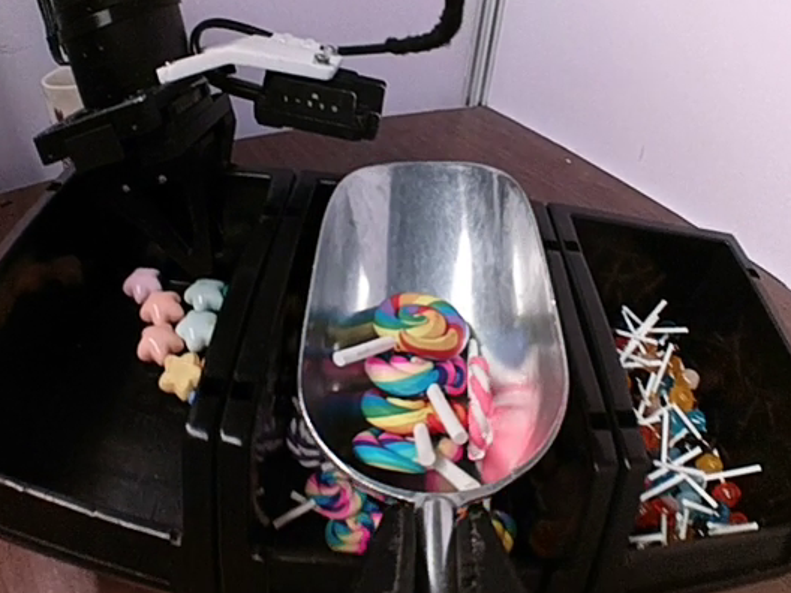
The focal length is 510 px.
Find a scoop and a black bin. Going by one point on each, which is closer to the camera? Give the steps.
Scoop: pixel (445, 229), depth ≈ 15.2 cm
Black bin: pixel (772, 420), depth ≈ 19.8 cm
Comparison: 15.2 < 19.8
Closer to the camera: scoop
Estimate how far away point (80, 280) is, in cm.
21.1
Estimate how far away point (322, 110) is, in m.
0.20
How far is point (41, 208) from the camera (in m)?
0.18
